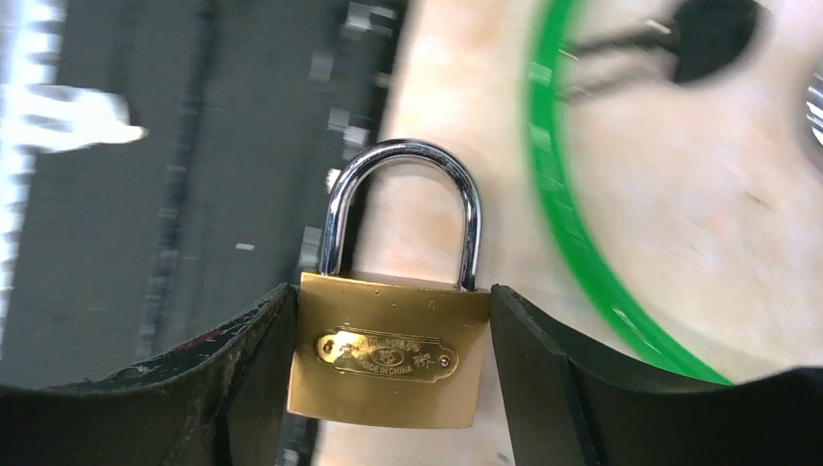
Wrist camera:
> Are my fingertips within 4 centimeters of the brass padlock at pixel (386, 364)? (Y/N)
Y
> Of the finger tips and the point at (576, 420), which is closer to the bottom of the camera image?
the point at (576, 420)
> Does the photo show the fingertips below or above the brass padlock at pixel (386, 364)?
above
